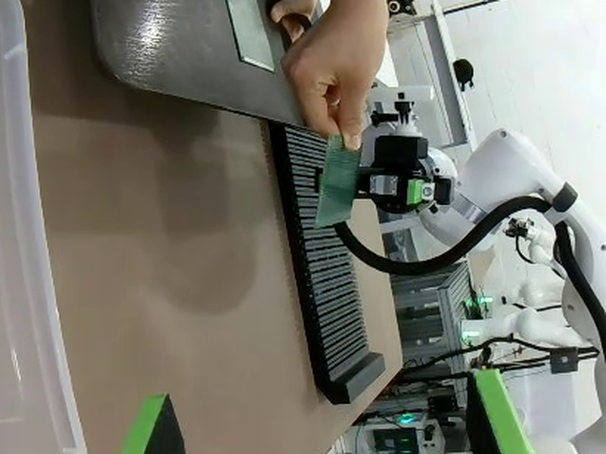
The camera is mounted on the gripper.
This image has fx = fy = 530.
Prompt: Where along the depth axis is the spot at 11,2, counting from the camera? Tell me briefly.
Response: The distance between the lens and the spot at 11,2 is 255 millimeters.

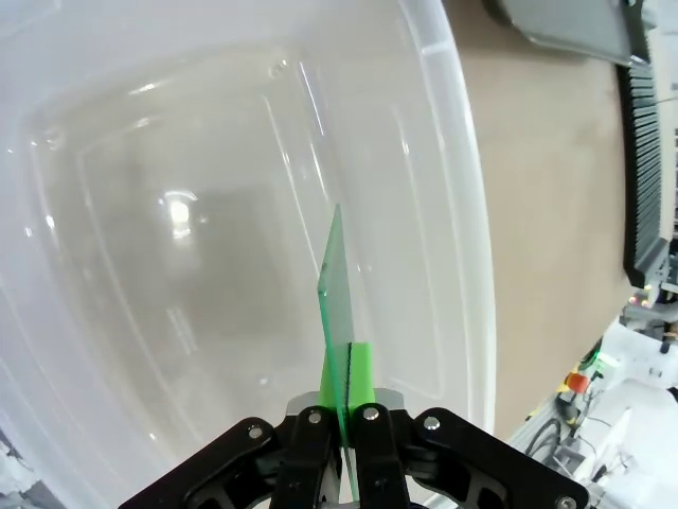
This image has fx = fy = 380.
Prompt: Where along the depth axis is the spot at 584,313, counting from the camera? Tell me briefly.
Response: The distance between the lens and the spot at 584,313 is 479 millimeters.

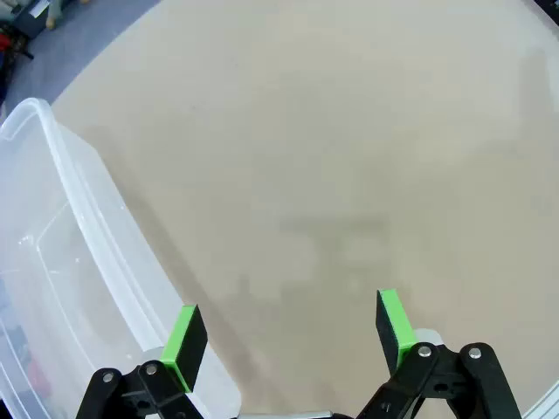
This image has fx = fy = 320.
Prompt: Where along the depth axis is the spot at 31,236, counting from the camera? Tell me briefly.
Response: The distance between the lens and the spot at 31,236 is 300 millimeters.

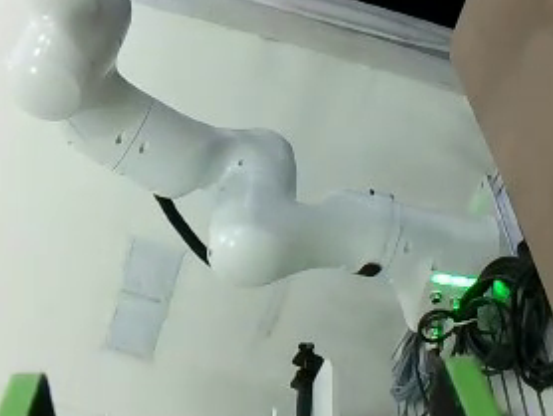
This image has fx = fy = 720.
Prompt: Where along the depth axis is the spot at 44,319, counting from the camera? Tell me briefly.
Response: The distance between the lens and the spot at 44,319 is 2607 millimeters.

